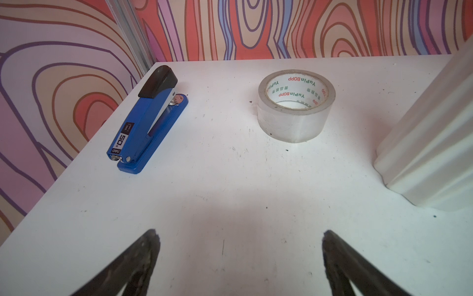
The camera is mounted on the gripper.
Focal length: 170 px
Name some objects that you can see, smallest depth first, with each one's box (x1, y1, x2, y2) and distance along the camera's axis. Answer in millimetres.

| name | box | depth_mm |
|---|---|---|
| blue stapler | [107, 65, 188, 174] | 233 |
| clear tape roll | [257, 70, 335, 143] | 269 |

